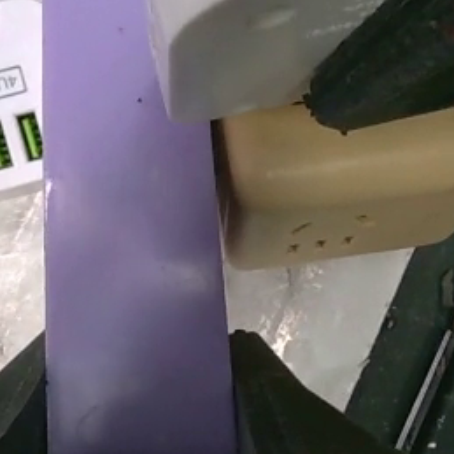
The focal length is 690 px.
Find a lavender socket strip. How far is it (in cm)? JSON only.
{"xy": [137, 344], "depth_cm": 11.4}
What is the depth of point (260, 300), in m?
0.22
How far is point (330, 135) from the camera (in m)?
0.12
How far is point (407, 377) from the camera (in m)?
0.23
